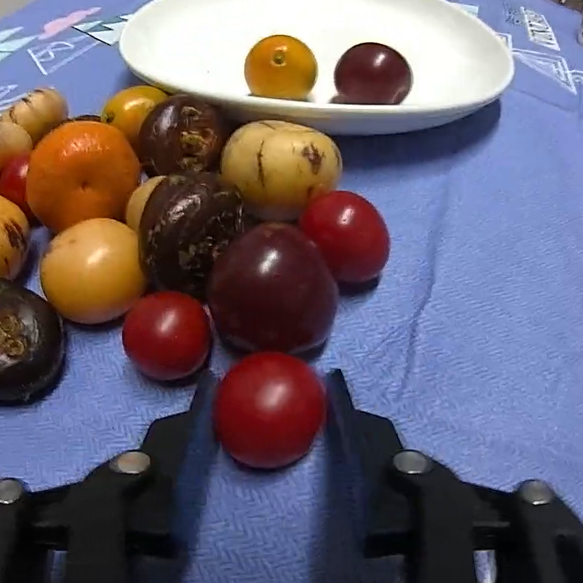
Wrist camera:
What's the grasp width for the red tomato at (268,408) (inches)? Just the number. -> 1.2
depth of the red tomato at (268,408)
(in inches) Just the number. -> 4.0
